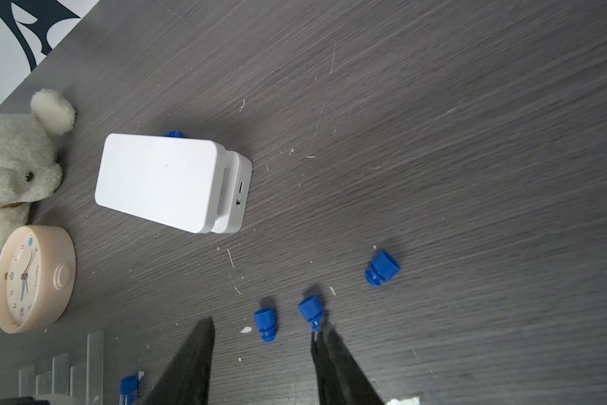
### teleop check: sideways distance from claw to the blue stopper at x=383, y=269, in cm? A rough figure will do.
right: 7 cm

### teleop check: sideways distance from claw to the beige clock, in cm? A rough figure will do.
left: 30 cm

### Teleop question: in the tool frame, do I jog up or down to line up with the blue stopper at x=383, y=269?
down

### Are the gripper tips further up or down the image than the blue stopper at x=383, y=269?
down

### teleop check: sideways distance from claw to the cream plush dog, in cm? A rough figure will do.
left: 33 cm

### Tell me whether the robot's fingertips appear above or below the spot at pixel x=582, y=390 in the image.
above

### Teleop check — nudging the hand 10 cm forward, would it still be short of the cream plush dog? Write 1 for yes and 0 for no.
1

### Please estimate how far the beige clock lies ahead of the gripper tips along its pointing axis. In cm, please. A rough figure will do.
18 cm

